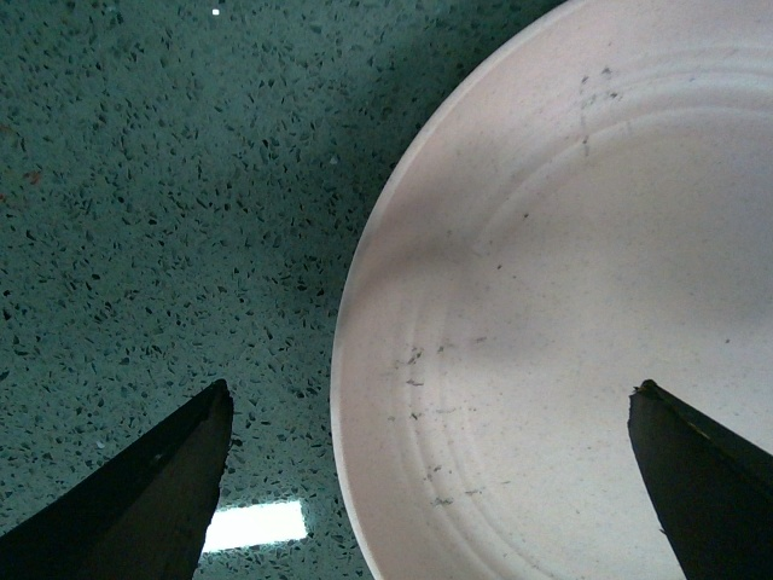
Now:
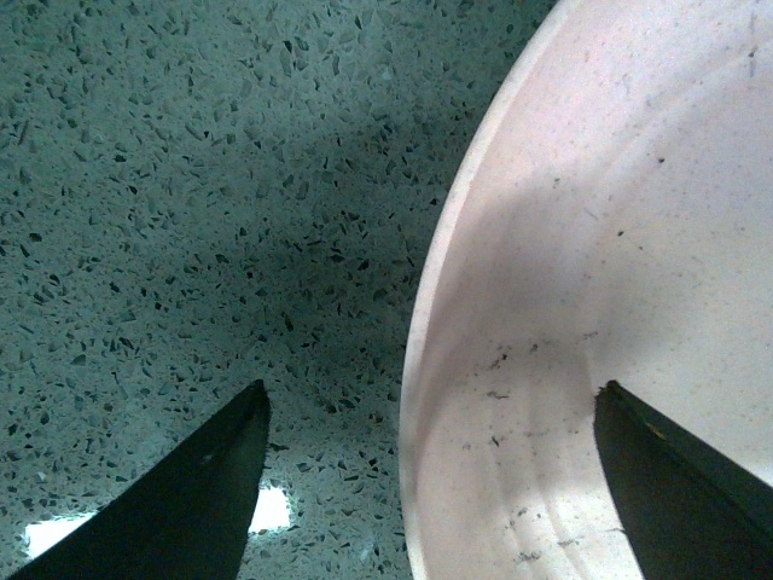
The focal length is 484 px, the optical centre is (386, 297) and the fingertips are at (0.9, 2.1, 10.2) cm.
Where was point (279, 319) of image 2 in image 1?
[262, 331]
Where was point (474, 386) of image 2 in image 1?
[395, 376]
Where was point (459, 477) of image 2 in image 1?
[386, 440]
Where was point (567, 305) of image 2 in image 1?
[463, 318]
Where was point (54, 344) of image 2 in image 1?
[108, 351]
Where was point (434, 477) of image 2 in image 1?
[365, 439]
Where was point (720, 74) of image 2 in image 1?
[563, 155]
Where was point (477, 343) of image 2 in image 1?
[397, 346]
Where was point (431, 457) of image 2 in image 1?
[363, 423]
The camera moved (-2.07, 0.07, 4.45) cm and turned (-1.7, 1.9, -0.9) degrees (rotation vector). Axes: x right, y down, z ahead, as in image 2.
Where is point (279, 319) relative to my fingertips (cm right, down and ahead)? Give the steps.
Match in image 1: (262, 331)
Lens distortion: small
Without the rotation = (262, 331) rotated by (1.7, -1.9, 0.9) degrees = (245, 315)
Shift in x = 245 - 279 = -34 px
Pixels from centre = 245 - 386 = -141 px
Depth = (focal length * move right - pixels from centre * move ahead) / shift = (484 * (-2.07) - (-141) * 4.45) / (-34) = (-1001.88 - (-627.45)) / (-34) = -374.43 / (-34) = 11.0 cm
Right of the camera = (x - centre x) * depth / focal length = (279 - 386) * 11.0 / 484 = -2.4 cm
Down from the camera = (y - centre y) * depth / focal length = (319 - 297) * 11.0 / 484 = 0.5 cm
From the fingertips = (right, down, depth) - fingertips = (-2.4, 0.5, 11.0) - (0.9, 2.1, 10.2) = (-3.3, -1.6, 0.8) cm
Would closing now pinch that exact spot? no
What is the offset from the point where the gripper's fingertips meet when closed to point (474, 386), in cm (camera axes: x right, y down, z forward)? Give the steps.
Match in image 1: (395, 376)
Lens distortion: small
Without the rotation = (395, 376) rotated by (1.7, -1.9, 0.9) degrees = (378, 361)
Shift in x = 378 - 474 = -96 px
Pixels from centre = 378 - 386 = -8 px
Depth = (focal length * move right - pixels from centre * move ahead) / shift = (484 * (-2.07) - (-8) * 4.45) / (-96) = (-1001.88 - (-35.6)) / (-96) = -966.28 / (-96) = 10.1 cm
Right of the camera = (x - centre x) * depth / focal length = (474 - 386) * 10.1 / 484 = 1.8 cm
Down from the camera = (y - centre y) * depth / focal length = (386 - 297) * 10.1 / 484 = 1.9 cm
From the fingertips = (right, down, depth) - fingertips = (1.8, 1.9, 10.1) - (0.9, 2.1, 10.2) = (0.9, -0.2, -0.1) cm
Would closing now pinch that exact spot? yes
